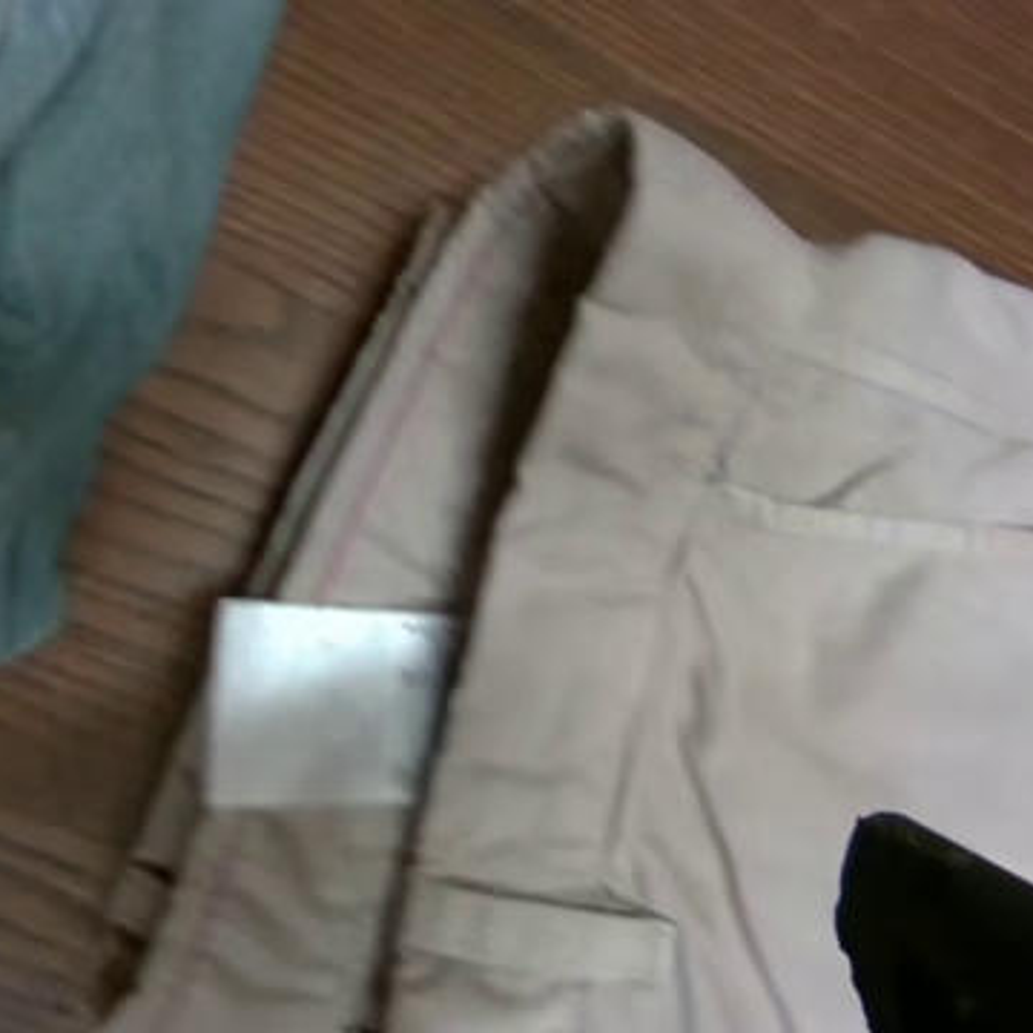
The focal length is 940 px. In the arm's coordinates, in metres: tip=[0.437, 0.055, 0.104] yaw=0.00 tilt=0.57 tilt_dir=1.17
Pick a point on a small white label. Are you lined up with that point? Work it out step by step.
Small white label: pixel (328, 675)
Going straight down, the gripper lands at: (278, 705)
Error right in the picture ≈ 0.011 m
Error up in the picture ≈ 0.006 m
Picture right, in the arm's axes = (cos(yaw), sin(yaw)) = (cos(0.00), sin(0.00)) = (1.000, 0.000)
Picture up, in the arm's axes = (-sin(yaw), cos(yaw)) = (0.000, 1.000)
Move = error right × picture right + error up × picture up = 0.011 × (1.000, 0.000) + 0.006 × (0.000, 1.000) = (0.011, 0.006) m
Goal = tip + move = (0.437, 0.055) + (0.011, 0.006) = (0.448, 0.061) m
Distance to move = √(0.011² + 0.006²) = 0.013 m
Lined up (within 0.02 m)? 0.013 < 0.02, so yes
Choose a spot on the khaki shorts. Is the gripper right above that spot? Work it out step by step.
Khaki shorts: pixel (890, 563)
Going straight down, the gripper lands at: (278, 705)
Error right in the picture ≈ 0.159 m
Error up in the picture ≈ 0.032 m
Picture right, in the arm's axes = (cos(yaw), sin(yaw)) = (cos(0.00), sin(0.00)) = (1.000, 0.000)
Picture up, in the arm's axes = (-sin(yaw), cos(yaw)) = (0.000, 1.000)
Move = error right × picture right + error up × picture up = 0.159 × (1.000, 0.000) + 0.032 × (0.000, 1.000) = (0.159, 0.032) m
Goal = tip + move = (0.437, 0.055) + (0.159, 0.032) = (0.596, 0.087) m
Distance to move = √(0.159² + 0.032²) = 0.162 m
Lined up (within 0.02 m)? 0.162 ≥ 0.02, so no
